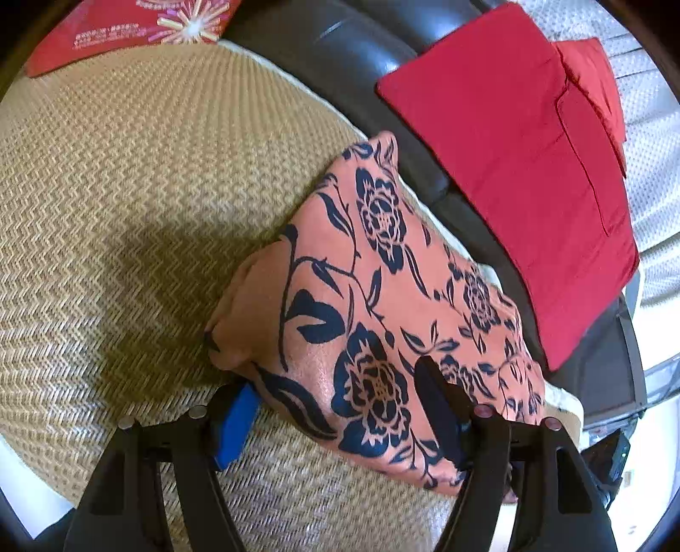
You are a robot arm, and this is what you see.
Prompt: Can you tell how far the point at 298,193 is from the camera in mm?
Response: approximately 193 millimetres

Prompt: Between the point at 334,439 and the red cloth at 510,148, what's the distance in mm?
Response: approximately 540 millimetres

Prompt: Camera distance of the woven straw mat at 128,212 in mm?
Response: approximately 107 millimetres

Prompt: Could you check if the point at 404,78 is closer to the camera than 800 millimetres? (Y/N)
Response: Y

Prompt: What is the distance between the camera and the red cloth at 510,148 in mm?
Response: approximately 361 millimetres

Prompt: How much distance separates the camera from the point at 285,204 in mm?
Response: approximately 181 millimetres

